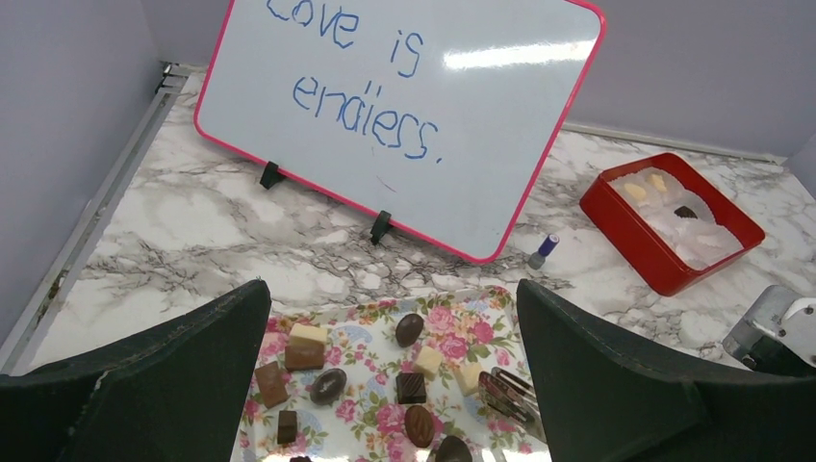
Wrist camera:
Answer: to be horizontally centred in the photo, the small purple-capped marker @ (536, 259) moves left.
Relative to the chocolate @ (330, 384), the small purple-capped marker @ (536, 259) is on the right in the image.
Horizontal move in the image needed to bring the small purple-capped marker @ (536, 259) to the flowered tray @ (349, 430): left.
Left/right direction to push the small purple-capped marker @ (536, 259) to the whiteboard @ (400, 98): left.
